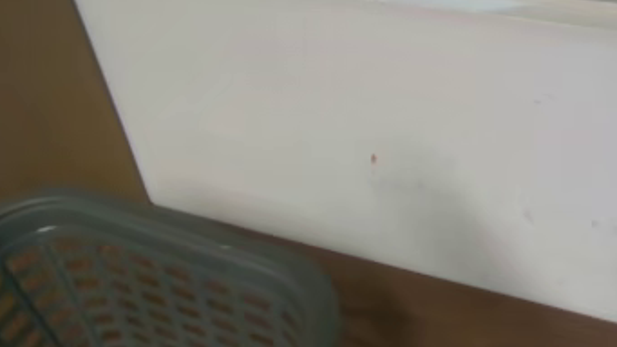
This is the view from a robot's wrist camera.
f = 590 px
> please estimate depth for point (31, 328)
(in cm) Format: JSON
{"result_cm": 50.4}
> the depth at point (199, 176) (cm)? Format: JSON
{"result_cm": 81.4}
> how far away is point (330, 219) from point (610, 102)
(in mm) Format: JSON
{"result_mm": 370}
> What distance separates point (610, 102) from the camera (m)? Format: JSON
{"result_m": 0.501}
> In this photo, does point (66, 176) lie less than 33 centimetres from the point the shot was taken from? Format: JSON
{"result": false}
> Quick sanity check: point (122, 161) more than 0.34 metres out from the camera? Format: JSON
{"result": true}
